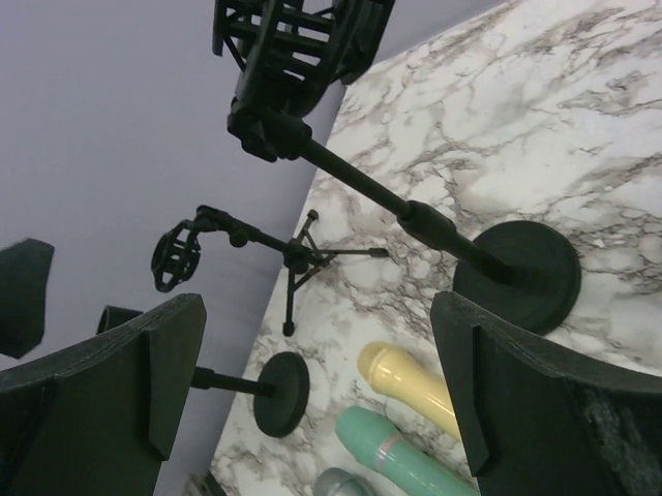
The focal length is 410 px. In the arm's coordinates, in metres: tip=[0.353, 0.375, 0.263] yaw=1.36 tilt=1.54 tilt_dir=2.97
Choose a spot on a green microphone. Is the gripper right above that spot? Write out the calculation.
Green microphone: at (366, 433)
Where the gripper would land: (587, 416)
Gap right in the picture ≈ -0.173 m
Gap up in the picture ≈ 0.013 m (measured in the arm's xy plane; from this camera angle, the point appears below the landing spot)
Picture right, in the arm's axes = (cos(yaw), sin(yaw)) = (cos(1.36), sin(1.36)) = (0.209, 0.978)
Picture up, in the arm's axes = (-sin(yaw), cos(yaw)) = (-0.978, 0.209)
Move = gap right · picture right + gap up · picture up = -0.173 · (0.209, 0.978) + 0.013 · (-0.978, 0.209) = (-0.049, -0.166) m
Target = tip + move = (0.353, 0.375) + (-0.049, -0.166) = (0.304, 0.209) m
Distance to move = √((-0.049)² + (-0.166)²) = 0.173 m
Lined up (within 0.02 m)? 0.173 ≥ 0.02, so no
